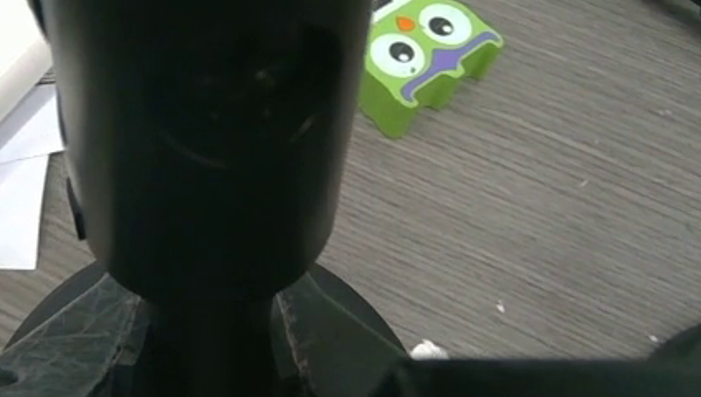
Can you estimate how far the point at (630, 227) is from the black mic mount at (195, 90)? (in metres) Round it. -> 0.20
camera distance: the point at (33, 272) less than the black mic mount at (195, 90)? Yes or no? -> No
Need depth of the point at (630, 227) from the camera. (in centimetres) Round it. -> 24
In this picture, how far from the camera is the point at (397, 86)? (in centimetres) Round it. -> 22
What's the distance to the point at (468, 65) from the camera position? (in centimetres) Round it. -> 24
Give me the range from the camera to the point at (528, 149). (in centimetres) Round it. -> 25
